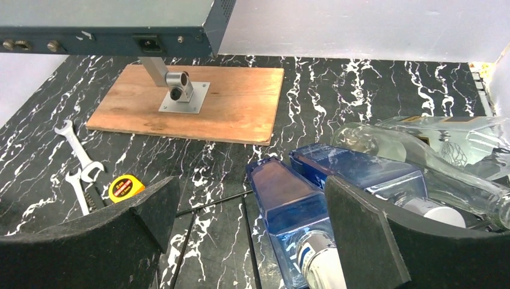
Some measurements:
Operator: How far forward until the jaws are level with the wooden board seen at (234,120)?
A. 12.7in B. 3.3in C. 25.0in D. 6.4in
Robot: A
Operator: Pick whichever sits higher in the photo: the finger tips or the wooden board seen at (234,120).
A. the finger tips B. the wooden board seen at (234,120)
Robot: B
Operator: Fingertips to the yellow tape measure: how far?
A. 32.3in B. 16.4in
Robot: B
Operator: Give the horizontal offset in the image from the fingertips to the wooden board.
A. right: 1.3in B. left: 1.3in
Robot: B
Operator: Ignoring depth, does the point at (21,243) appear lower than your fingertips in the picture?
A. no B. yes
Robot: B
